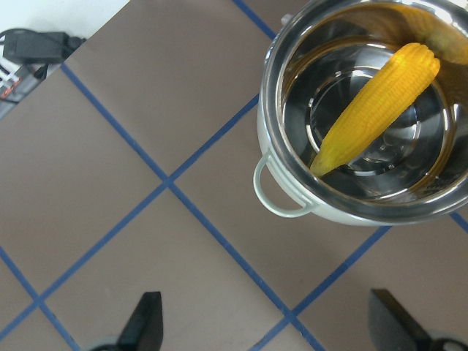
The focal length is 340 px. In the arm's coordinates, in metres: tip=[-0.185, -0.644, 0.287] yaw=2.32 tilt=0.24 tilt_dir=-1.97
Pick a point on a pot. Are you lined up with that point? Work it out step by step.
Pot: pixel (292, 212)
Spot straight below the gripper: (268, 245)
Error right in the picture ~ 0.026 m
Error up in the picture ~ 0.041 m
Picture right, in the arm's axes = (cos(yaw), sin(yaw)) = (cos(2.32), sin(2.32)) = (-0.681, 0.732)
Picture up, in the arm's axes = (-sin(yaw), cos(yaw)) = (-0.732, -0.681)
Move = error right * picture right + error up * picture up = 0.026 * (-0.681, 0.732) + 0.041 * (-0.732, -0.681) = (-0.048, -0.009) m
Goal = tip + move = (-0.185, -0.644) + (-0.048, -0.009) = (-0.233, -0.653) m
Length of the move = sqrt((-0.048)**2 + (-0.009)**2) = 0.049 m
Lined up (within 0.02 m)? 0.049 >= 0.02, so no
